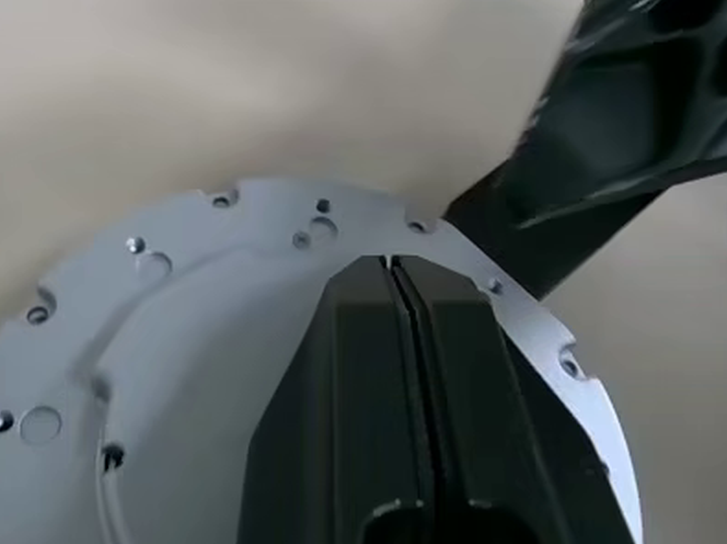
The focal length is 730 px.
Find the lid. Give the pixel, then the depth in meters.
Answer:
(164, 403), 0.090 meters

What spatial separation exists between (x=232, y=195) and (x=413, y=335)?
0.05 m

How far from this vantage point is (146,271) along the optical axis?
103 mm

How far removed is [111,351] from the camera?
92mm

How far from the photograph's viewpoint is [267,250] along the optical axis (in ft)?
0.36

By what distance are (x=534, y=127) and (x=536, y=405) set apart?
0.04 meters

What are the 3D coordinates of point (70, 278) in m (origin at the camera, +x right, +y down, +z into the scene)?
(-0.042, 0.001, 0.101)

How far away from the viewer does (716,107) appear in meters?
0.09

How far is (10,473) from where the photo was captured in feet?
0.28

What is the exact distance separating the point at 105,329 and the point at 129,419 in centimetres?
1.5

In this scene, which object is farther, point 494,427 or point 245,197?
point 245,197

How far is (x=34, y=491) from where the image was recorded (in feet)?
0.27

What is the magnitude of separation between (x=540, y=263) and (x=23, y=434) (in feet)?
0.26

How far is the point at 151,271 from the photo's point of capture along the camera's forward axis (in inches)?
4.08

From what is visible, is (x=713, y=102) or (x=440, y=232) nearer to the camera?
(x=713, y=102)

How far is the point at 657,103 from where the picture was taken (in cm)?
8.8

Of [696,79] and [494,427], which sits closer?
[494,427]

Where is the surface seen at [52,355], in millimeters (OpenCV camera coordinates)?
(-41, 11, 94)
